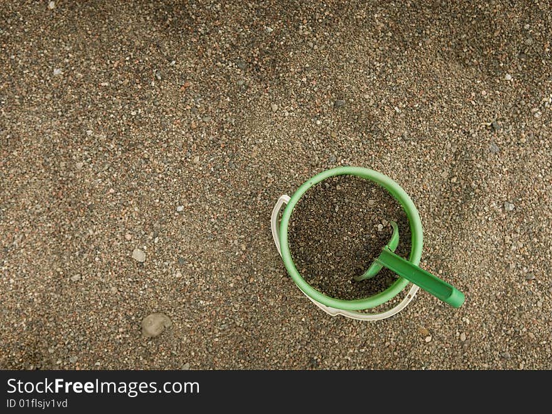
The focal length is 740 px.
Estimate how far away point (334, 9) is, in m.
1.008
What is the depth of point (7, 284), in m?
0.924
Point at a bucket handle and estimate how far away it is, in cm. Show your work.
Location: (328, 308)
Endpoints: (270, 223), (387, 317)
Apparent span = √((387 − 270)² + (317 − 223)²) = 150 px
Actual span ≈ 18.6 cm
Depth = focal length × actual span ÷ apparent span = 740 × 18.6 ÷ 150 = 91.8 cm
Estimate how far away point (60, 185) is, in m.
0.942
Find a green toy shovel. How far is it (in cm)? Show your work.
Location: (412, 272)
Endpoints: (381, 254), (462, 303)
Apparent span = √((462 − 381)² + (303 − 254)²) = 95 px
Actual span ≈ 10.7 cm
Depth = focal length × actual span ÷ apparent span = 740 × 10.7 ÷ 95 = 83.3 cm
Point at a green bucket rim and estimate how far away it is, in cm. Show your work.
Location: (414, 238)
Endpoints: (315, 299), (391, 179)
Apparent span = √((391 − 315)² + (299 − 179)²) = 142 px
Actual span ≈ 16.9 cm
Depth = focal length × actual span ÷ apparent span = 740 × 16.9 ÷ 142 = 88.1 cm
